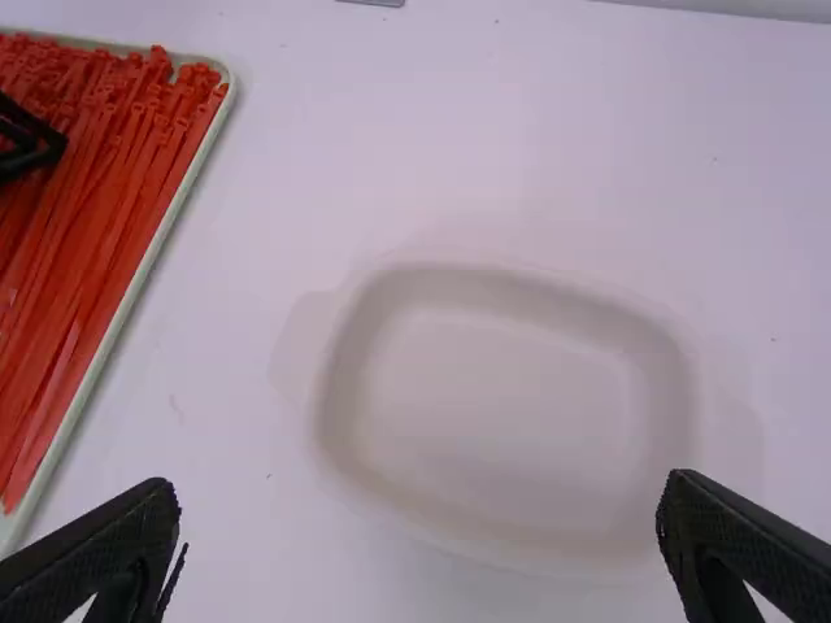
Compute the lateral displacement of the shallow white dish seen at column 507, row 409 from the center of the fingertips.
Right: 1.9 in
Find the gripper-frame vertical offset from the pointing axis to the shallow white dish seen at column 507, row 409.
Down: 3.8 in
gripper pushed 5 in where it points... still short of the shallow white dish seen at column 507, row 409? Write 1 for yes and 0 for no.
1
